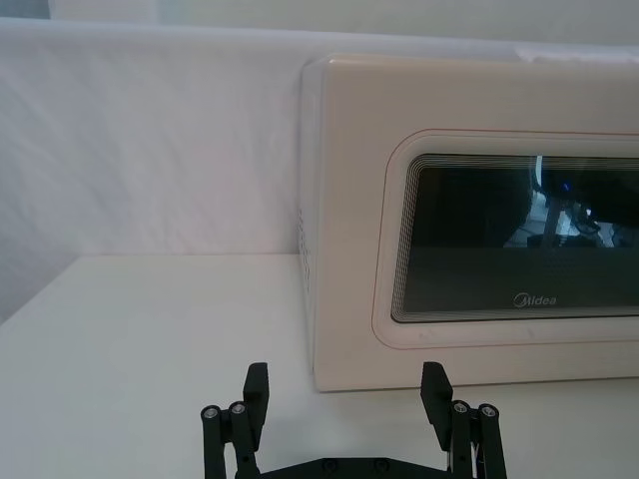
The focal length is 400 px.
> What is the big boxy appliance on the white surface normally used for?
Heating or cooking food
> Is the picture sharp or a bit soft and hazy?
A bit soft and hazy
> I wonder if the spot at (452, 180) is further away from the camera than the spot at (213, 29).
nope
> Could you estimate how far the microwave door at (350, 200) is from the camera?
Around 9.5 in.
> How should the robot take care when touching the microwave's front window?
Touch it gently and avoid knocking the hard gripper tips against it, so it doesn't get scratched or cracked.
